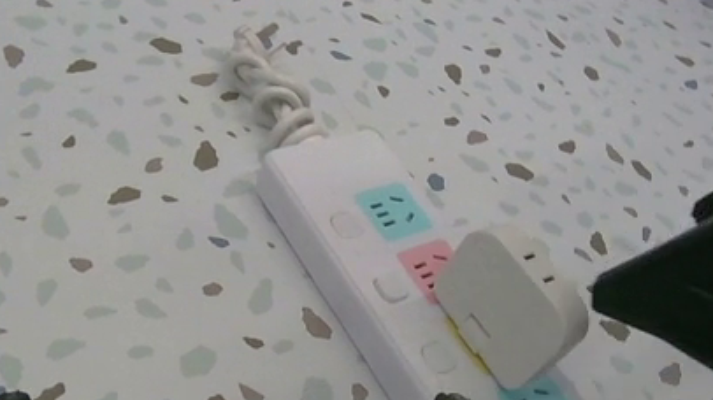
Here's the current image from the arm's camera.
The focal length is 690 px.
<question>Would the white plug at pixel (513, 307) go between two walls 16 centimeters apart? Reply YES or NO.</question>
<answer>YES.</answer>
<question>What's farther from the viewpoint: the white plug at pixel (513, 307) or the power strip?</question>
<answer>The power strip.</answer>
